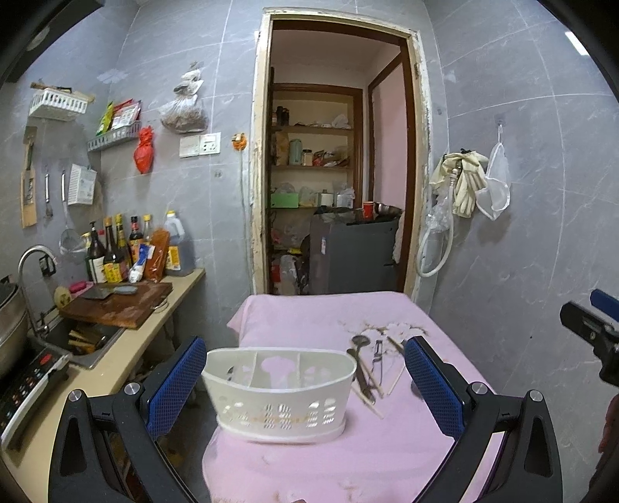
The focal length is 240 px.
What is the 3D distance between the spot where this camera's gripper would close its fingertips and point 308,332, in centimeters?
43.4

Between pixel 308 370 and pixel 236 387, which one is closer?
pixel 236 387

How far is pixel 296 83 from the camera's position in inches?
66.82

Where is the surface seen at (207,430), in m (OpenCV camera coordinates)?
(-0.479, 0.782, 0.896)

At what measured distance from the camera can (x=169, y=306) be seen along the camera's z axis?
61.5 cm

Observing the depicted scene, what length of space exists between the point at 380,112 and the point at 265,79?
123.0 cm

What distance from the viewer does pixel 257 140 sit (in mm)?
805

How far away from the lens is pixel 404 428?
0.281 meters

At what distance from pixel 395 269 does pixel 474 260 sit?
2.246ft

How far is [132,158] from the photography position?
0.741 meters

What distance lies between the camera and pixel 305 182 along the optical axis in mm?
2155

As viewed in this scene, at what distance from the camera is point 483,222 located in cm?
70.6

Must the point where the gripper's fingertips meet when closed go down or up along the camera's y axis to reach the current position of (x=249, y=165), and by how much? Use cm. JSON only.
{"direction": "up", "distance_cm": 43.6}

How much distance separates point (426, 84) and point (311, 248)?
1.352m

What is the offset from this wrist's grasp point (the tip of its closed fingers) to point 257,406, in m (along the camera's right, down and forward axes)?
(-0.055, 0.123, 0.108)

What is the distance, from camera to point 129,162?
0.743 metres

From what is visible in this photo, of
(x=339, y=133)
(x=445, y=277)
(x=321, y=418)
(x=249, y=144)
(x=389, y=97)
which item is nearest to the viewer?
(x=321, y=418)

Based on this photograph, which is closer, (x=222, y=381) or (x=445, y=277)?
(x=222, y=381)

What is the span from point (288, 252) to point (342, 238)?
85.9 cm

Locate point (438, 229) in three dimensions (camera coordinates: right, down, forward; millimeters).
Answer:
(525, -160, 834)

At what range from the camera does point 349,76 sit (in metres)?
1.686

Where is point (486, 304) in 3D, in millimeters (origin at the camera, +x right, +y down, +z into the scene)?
(679, 130, 697)

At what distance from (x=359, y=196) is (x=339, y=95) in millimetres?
1031

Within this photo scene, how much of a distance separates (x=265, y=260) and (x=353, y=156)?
156.9 cm

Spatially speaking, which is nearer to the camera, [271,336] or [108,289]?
[271,336]

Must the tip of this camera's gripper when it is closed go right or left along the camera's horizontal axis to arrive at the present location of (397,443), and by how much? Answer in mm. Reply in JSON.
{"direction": "right", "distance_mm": 132}

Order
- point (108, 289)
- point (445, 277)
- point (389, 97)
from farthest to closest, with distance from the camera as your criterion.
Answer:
point (389, 97) → point (445, 277) → point (108, 289)
